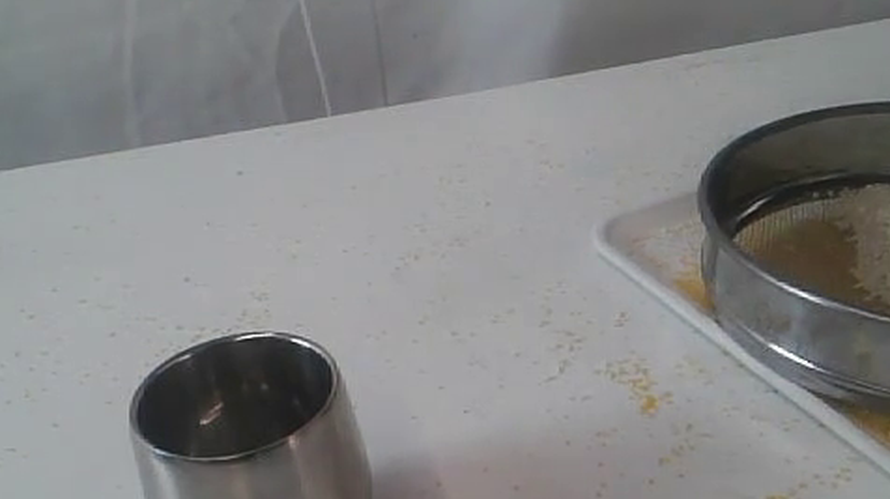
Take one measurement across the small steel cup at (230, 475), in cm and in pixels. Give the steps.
True size ≈ 6.7 cm
Edge pixels: (146, 496), (361, 444)
Size in pixels = √((361 - 146)² + (496 - 444)²) = 221 px
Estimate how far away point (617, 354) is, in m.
0.418
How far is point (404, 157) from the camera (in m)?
0.618
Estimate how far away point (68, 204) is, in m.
0.596
